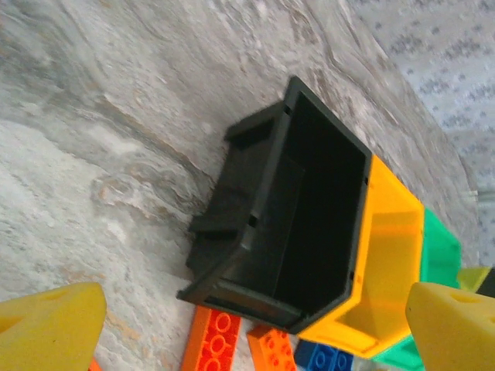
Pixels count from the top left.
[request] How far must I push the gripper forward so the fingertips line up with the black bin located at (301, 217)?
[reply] 20.3 cm.
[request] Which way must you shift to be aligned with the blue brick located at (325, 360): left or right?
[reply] Right.
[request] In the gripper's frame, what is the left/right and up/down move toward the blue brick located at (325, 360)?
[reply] 7.2 cm right, 21.7 cm down.
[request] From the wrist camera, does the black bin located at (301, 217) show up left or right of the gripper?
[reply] Right.
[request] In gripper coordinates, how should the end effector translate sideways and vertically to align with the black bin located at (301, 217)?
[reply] 4.8 cm right, 9.4 cm down.
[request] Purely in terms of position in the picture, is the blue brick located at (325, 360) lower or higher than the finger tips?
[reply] Lower.
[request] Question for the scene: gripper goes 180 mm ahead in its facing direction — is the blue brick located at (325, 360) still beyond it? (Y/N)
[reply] N.
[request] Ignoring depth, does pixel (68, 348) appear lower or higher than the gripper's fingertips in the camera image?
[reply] Lower.
